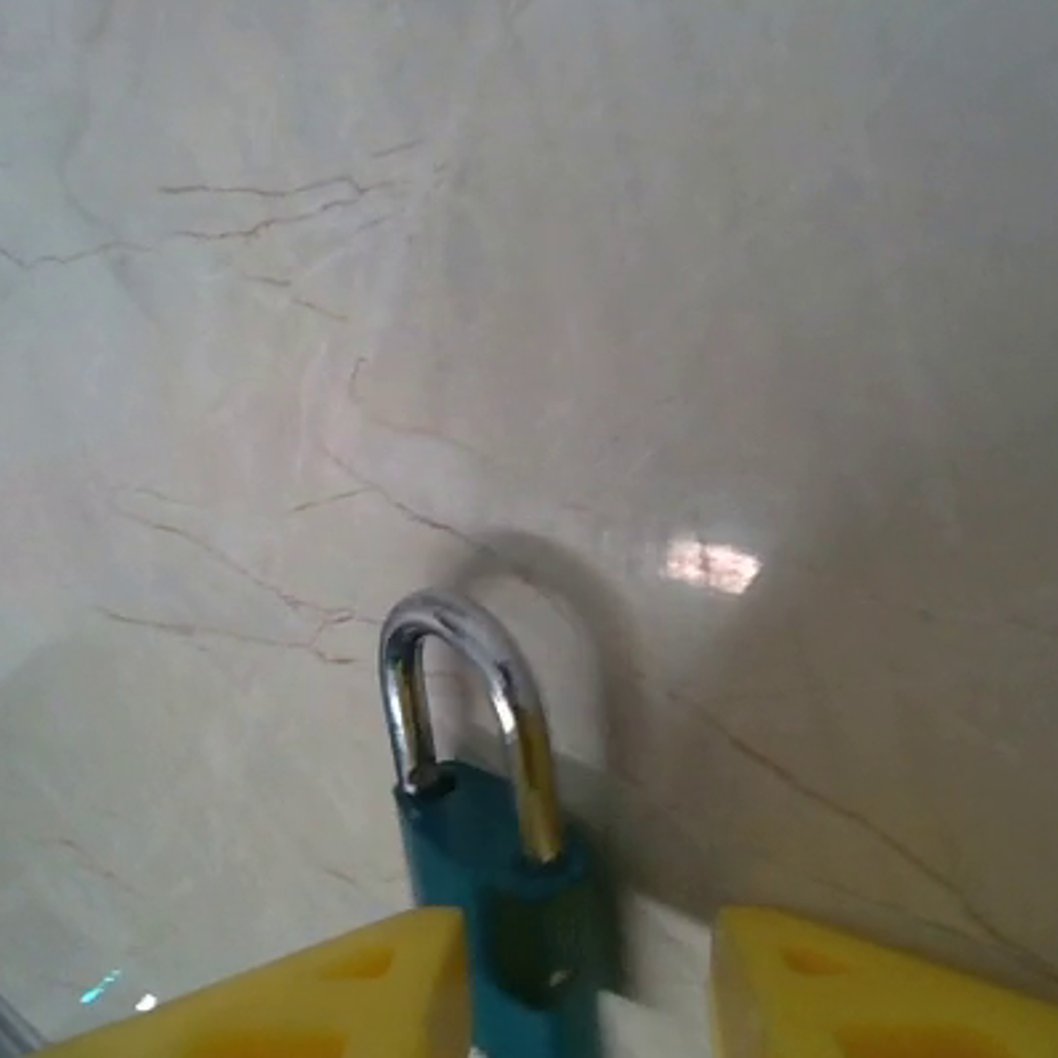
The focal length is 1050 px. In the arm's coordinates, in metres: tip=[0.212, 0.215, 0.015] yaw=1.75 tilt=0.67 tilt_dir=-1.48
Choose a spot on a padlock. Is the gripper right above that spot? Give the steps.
Padlock: at (495, 854)
Spot straight below the gripper: (603, 944)
Error right in the picture ≈ -0.011 m
Error up in the picture ≈ 0.006 m
Picture right, in the arm's axes = (cos(yaw), sin(yaw)) = (cos(1.75), sin(1.75)) = (-0.178, 0.984)
Picture up, in the arm's axes = (-sin(yaw), cos(yaw)) = (-0.984, -0.178)
Move = error right × picture right + error up × picture up = -0.011 × (-0.178, 0.984) + 0.006 × (-0.984, -0.178) = (-0.004, -0.012) m
Target = tip + move = (0.212, 0.215) + (-0.004, -0.012) = (0.208, 0.203) m
Distance to move = √((-0.004)² + (-0.012)²) = 0.013 m
Lined up (within 0.02 m)? 0.013 < 0.02, so yes
